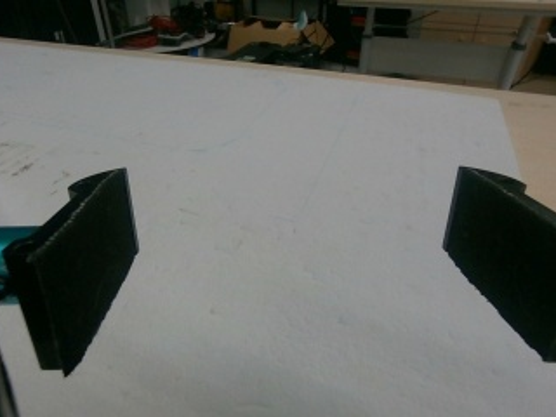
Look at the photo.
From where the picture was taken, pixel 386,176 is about 24.8 centimetres away.
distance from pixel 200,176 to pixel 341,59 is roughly 271.5 centimetres
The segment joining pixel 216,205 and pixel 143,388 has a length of 11.0 centimetres.
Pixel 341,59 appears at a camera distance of 270.3 centimetres.
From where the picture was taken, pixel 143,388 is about 13.1 centimetres away.
